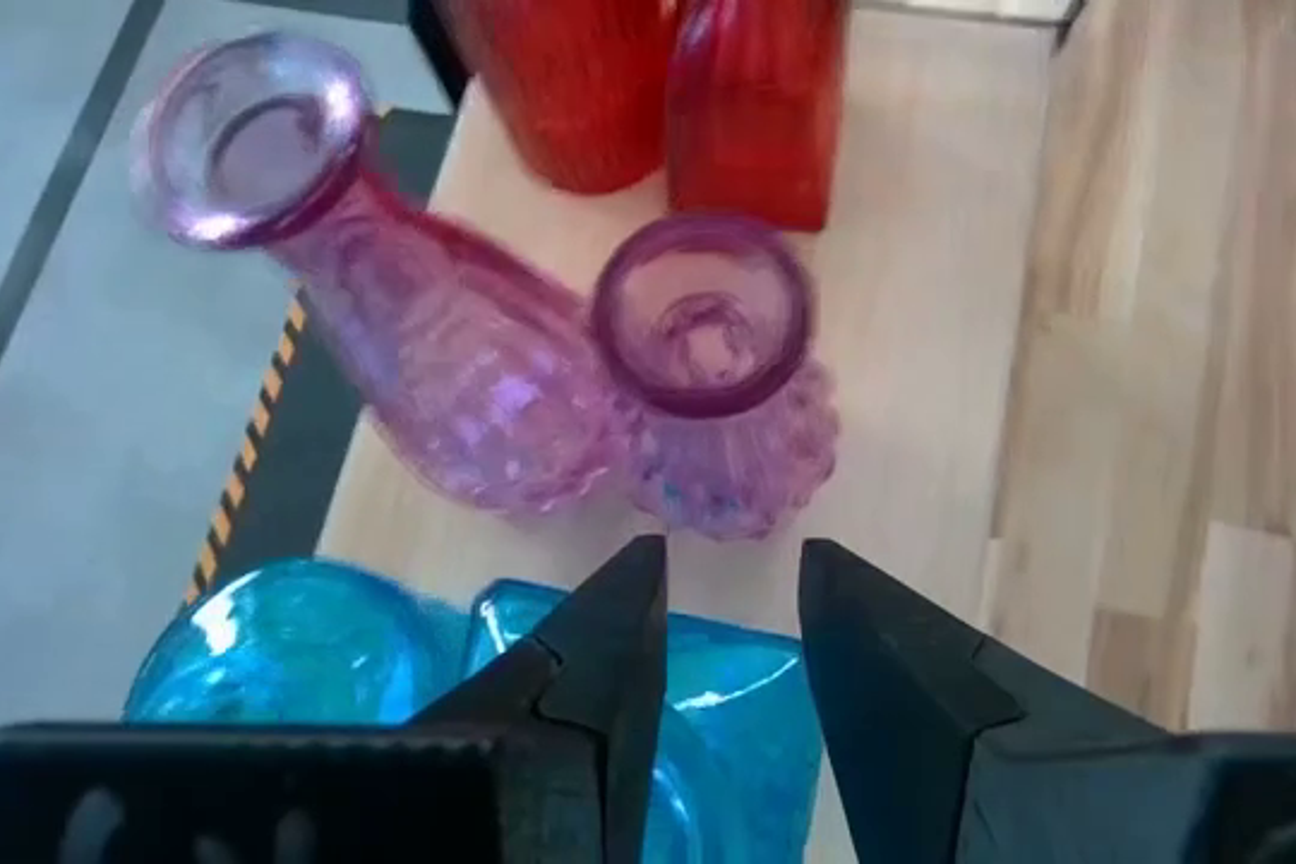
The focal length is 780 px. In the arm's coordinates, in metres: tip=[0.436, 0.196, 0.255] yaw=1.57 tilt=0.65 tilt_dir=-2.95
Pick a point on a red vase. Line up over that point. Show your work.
Red vase: pixel (754, 73)
Spot straight below the gripper: (768, 621)
Offset right in the image ≈ 0.003 m
Offset up in the image ≈ 0.129 m
Image right, in the arm's axes = (cos(yaw), sin(yaw)) = (cos(1.57), sin(1.57)) = (0.001, 1.000)
Image up, in the arm's axes = (-sin(yaw), cos(yaw)) = (-1.000, 0.001)
Move = offset right × image right + offset up × image up = 0.003 × (0.001, 1.000) + 0.129 × (-1.000, 0.001) = (-0.129, 0.003) m
New position = tip + move = (0.436, 0.196) + (-0.129, 0.003) = (0.307, 0.199) m
Length of the move = √((-0.129)² + 0.003²) = 0.129 m
Lined up before moving (within 0.02 m)? 0.129 ≥ 0.02, so no
